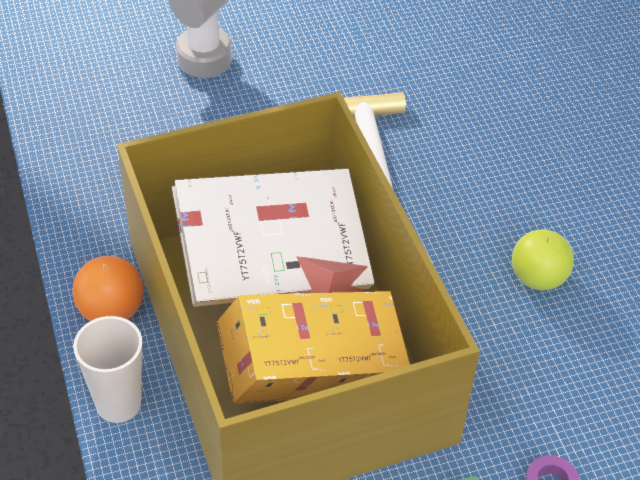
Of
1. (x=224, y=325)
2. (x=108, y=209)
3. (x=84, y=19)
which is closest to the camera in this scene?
(x=224, y=325)

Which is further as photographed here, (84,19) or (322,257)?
(84,19)

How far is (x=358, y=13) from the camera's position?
5.860 feet

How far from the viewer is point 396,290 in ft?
4.58

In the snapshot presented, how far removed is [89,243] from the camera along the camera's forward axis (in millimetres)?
1503

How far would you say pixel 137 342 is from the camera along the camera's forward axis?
1.29m

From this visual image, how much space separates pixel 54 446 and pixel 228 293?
1112 millimetres

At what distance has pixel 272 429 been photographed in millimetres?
1181

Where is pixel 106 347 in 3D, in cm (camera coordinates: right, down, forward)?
(-22.4, 11.3, 132.4)

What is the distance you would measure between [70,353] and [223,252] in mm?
224

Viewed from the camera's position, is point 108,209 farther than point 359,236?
Yes

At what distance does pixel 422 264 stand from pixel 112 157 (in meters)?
0.50

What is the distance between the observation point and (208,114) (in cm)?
164.8

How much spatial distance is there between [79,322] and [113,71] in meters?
0.42

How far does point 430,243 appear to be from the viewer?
1.51 meters

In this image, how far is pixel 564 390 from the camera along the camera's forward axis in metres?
1.38

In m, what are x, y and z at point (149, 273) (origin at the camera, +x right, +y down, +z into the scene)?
(-0.188, 0.037, 1.388)

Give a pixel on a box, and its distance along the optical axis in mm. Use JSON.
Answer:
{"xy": [307, 342], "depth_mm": 1245}
